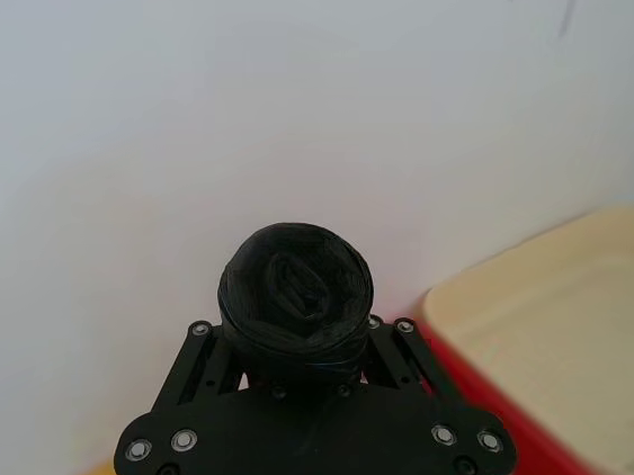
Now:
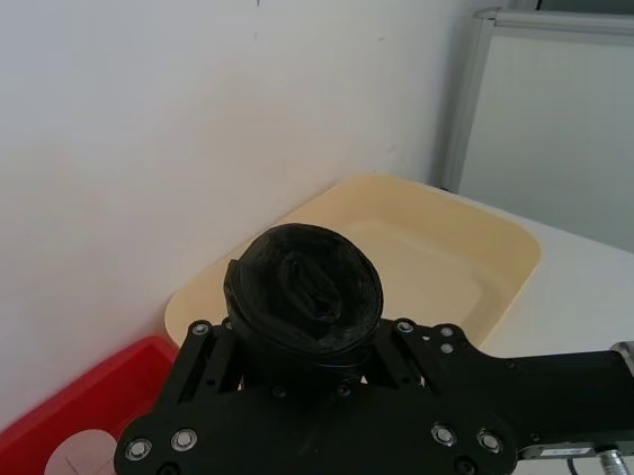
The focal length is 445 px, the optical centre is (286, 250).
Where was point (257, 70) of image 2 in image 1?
[538, 96]
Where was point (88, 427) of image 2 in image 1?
hidden
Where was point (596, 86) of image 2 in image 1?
out of view
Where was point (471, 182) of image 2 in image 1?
out of view
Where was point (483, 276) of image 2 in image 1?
out of view
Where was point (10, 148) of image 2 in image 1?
[356, 152]
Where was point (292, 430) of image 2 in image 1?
on the gripper
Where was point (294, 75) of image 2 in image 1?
[568, 102]
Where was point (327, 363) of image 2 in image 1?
on the gripper
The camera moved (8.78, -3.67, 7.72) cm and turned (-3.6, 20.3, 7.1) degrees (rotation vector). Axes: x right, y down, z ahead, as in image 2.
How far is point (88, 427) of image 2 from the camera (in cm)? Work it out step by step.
Match in image 1: hidden, so can't triangulate
Depth ≈ 37.1 cm
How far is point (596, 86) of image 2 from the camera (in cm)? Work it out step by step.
Match in image 1: out of view, so can't triangulate
Depth ≈ 59.9 cm
